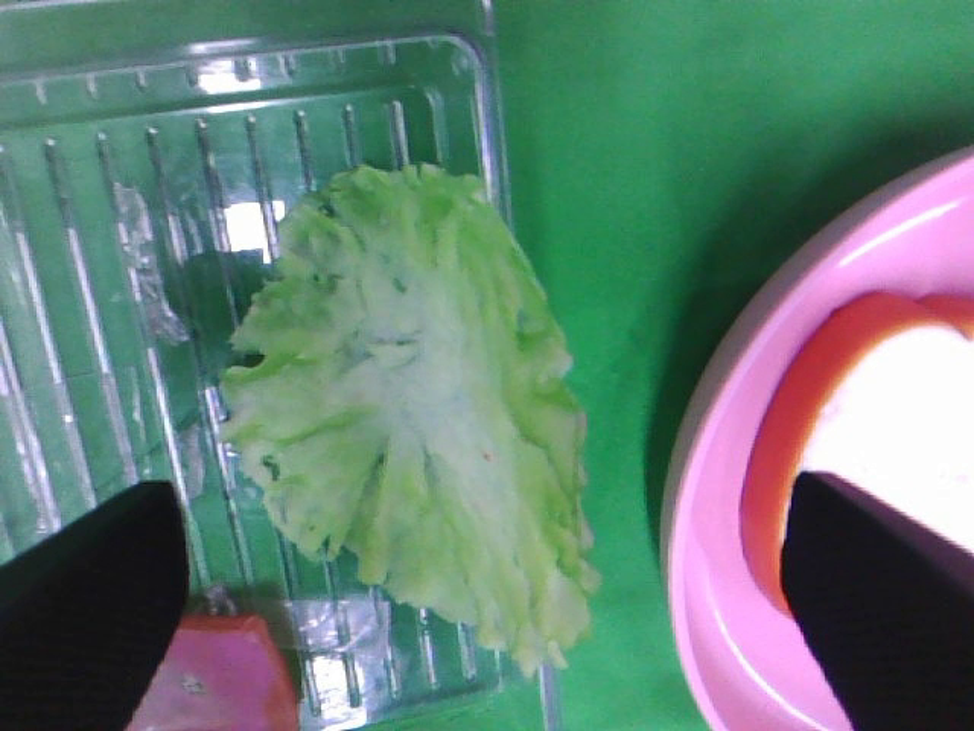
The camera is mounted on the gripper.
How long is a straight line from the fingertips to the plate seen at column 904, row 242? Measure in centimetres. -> ~14.3 cm.
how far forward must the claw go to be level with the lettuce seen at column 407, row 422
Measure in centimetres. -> ~5.9 cm.
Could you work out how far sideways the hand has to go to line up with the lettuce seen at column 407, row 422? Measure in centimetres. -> Left: 1.7 cm.
